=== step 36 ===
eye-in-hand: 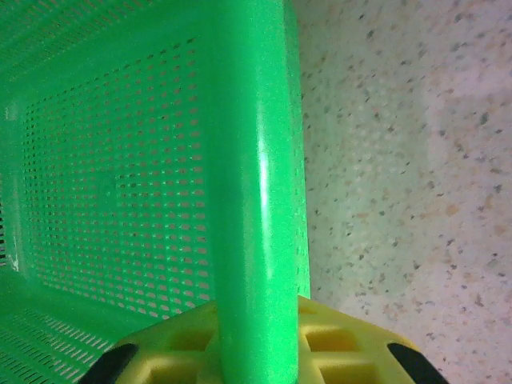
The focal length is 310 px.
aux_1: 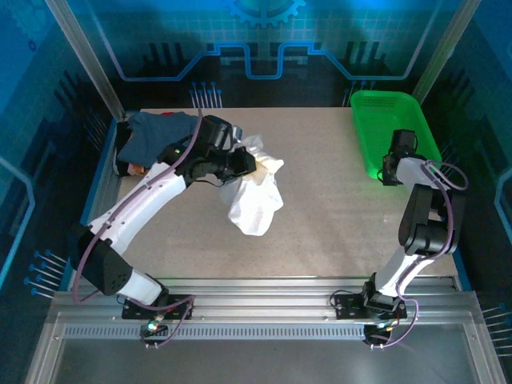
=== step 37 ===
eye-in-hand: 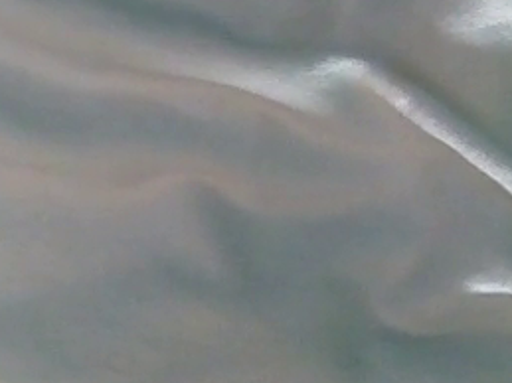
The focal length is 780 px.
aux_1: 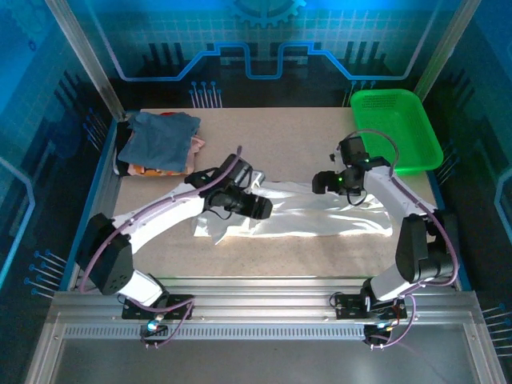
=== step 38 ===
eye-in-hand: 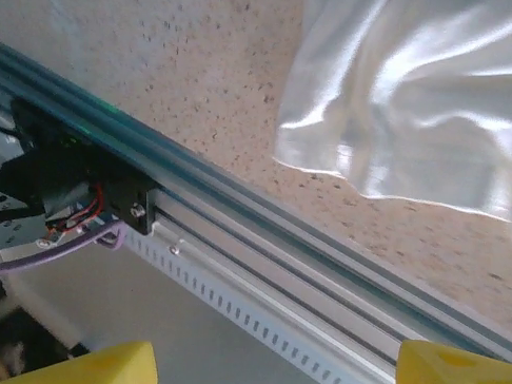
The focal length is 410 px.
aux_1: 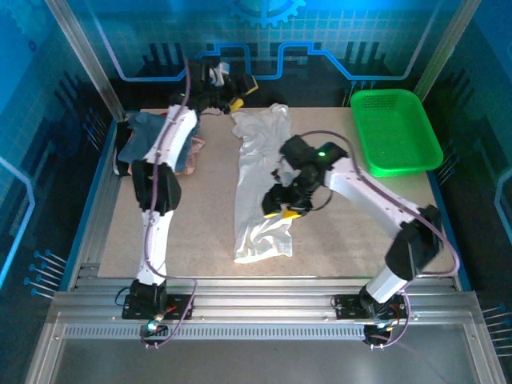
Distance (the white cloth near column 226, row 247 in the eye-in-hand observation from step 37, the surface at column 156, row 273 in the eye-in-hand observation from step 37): 2 cm
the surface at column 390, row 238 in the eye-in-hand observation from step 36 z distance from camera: 14 cm
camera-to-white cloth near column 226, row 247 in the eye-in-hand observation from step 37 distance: 19 cm
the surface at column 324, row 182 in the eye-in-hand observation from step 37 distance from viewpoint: 18 cm
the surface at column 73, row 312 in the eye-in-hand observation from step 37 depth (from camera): 20 cm
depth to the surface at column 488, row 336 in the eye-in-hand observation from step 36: 13 cm
